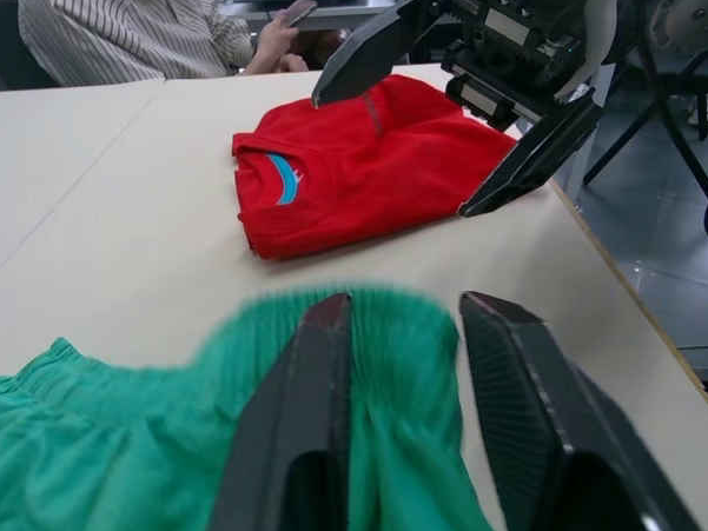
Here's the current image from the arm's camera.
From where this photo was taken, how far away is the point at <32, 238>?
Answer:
33.9 centimetres
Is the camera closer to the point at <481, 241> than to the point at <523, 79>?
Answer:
Nope
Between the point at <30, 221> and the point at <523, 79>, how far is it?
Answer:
36.6 centimetres
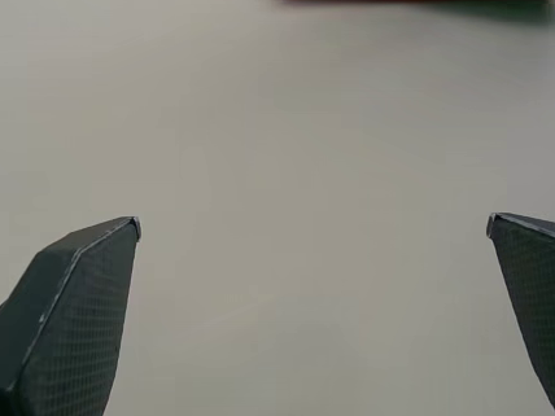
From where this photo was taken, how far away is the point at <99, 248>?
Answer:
7.8 centimetres
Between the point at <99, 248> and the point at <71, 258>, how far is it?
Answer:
0.8 centimetres
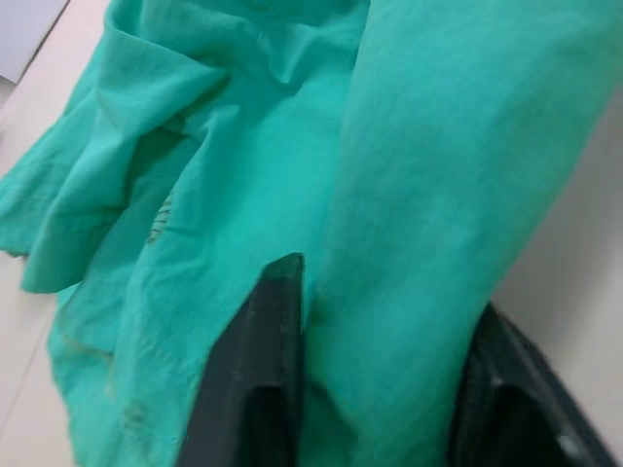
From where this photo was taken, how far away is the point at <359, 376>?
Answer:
6.6 centimetres
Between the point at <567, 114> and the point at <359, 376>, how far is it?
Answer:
5.6 centimetres
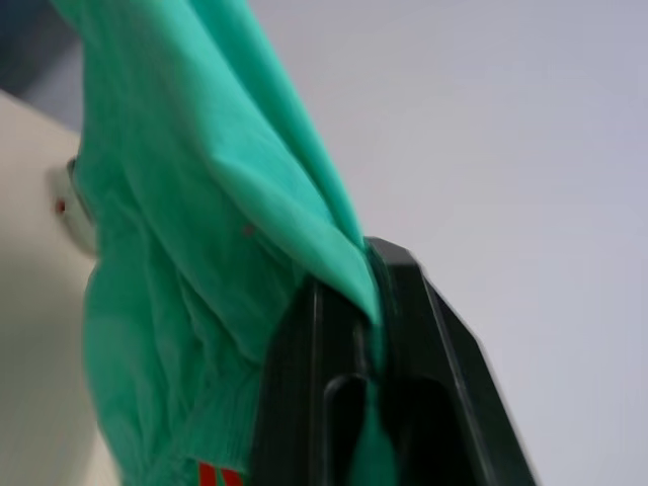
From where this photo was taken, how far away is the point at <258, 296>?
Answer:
9.5 centimetres
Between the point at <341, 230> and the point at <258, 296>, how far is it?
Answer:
3.2 centimetres
